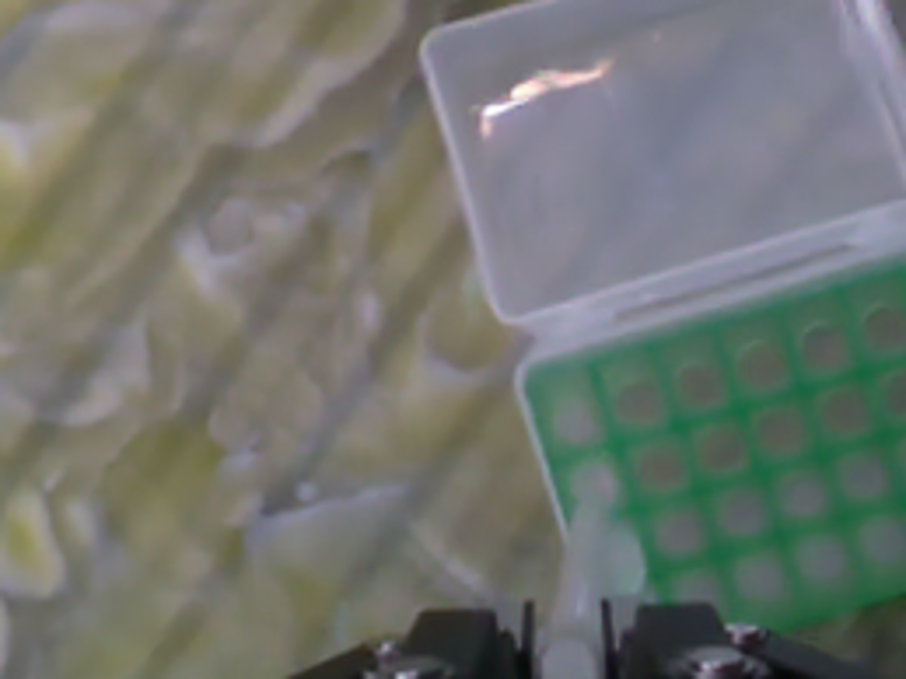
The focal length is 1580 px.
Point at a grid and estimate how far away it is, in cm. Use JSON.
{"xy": [799, 435], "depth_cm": 40.5}
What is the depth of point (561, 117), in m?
0.529
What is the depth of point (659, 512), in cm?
40.8
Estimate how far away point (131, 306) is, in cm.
53.9
